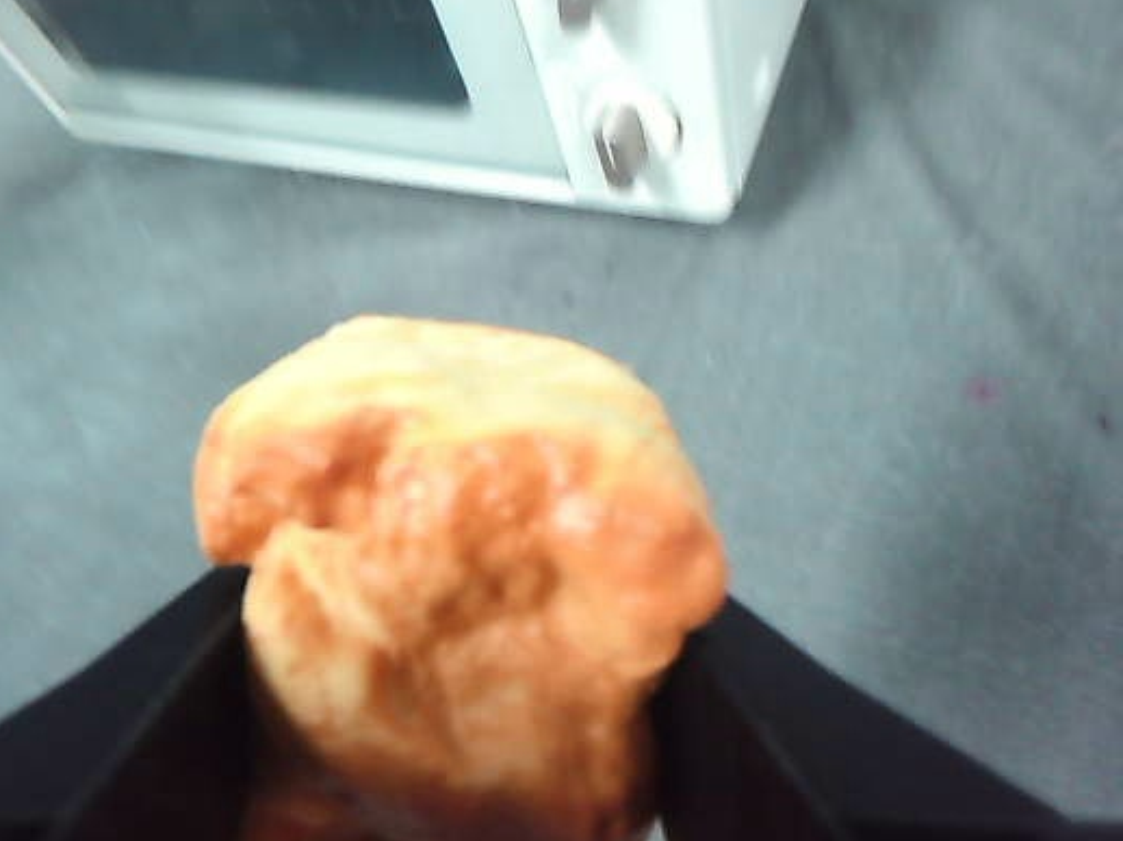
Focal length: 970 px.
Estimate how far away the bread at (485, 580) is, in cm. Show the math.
True span ≈ 4.3 cm
Edges: (251, 577), (725, 584)
Span in pixels = √((725 - 251)² + (584 - 577)²) = 474 px
Distance from the camera = focal length × true span / span in pixels = 970 × 4.3 / 474 = 8.8 cm
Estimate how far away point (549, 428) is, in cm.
8.7
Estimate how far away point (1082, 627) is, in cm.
29.5
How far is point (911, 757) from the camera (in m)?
0.072
